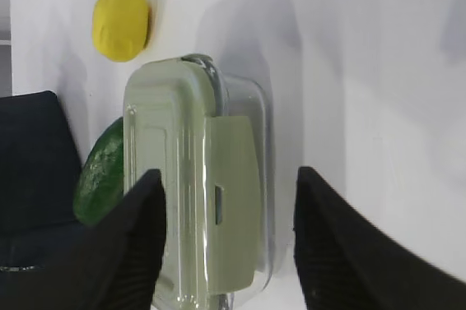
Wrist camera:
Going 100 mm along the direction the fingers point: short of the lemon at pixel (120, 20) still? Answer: Yep.
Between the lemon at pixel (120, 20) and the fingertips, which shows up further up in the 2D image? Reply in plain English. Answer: In the 2D image, the lemon at pixel (120, 20) appears further up.
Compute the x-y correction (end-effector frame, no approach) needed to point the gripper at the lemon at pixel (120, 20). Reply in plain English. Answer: That's 82 mm to the left and 5 mm up.
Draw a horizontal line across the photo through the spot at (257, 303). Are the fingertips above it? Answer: Yep.
